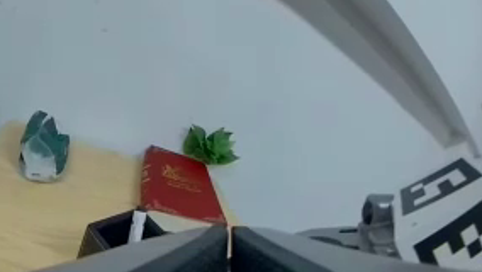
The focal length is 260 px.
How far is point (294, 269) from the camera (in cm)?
7.0
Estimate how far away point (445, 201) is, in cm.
11.2
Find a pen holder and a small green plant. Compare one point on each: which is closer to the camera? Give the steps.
Pen holder: pixel (99, 232), depth ≈ 27.0 cm
Small green plant: pixel (204, 147), depth ≈ 74.1 cm
Comparison: 27.0 < 74.1
Closer to the camera: pen holder
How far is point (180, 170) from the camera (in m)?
0.651
